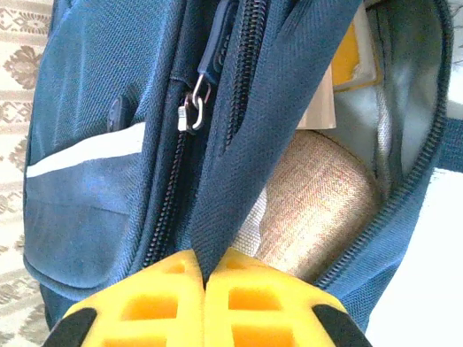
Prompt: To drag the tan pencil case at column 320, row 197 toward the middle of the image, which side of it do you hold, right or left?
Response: Left

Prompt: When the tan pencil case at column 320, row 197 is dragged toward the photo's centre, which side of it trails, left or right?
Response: Right

